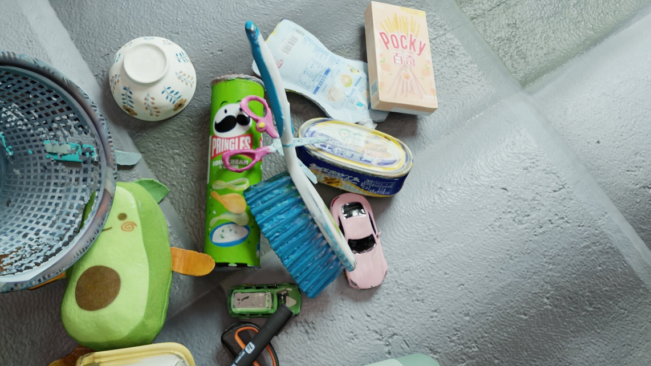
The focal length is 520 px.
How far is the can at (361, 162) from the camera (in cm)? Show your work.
Edges: (296, 133), (412, 167)
True size across the line of sight ≈ 15.2 cm
Apparent size = √((412 − 296)² + (167 − 133)²) = 121 px
Distance = focal length × true size ÷ apparent size = 520 × 15.2 ÷ 121 = 65.3 cm
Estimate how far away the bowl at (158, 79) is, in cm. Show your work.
Edges: (108, 78), (196, 78)
True size across the line of sight ≈ 11.4 cm
Apparent size = 196 − 108 = 88 px
Distance = focal length × true size ÷ apparent size = 520 × 11.4 ÷ 88 = 67.4 cm
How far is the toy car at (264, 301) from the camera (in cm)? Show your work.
Edges: (227, 302), (301, 299)
True size across the line of sight ≈ 9.0 cm
Apparent size = √((301 − 227)² + (302 − 299)²) = 74 px
Distance = focal length × true size ÷ apparent size = 520 × 9.0 ÷ 74 = 63.2 cm
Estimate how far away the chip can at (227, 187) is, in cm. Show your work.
Edges: (237, 74), (231, 267)
True size across the line of sight ≈ 23.8 cm
Apparent size = √((237 − 231)² + (267 − 74)²) = 193 px
Distance = focal length × true size ÷ apparent size = 520 × 23.8 ÷ 193 = 64.1 cm
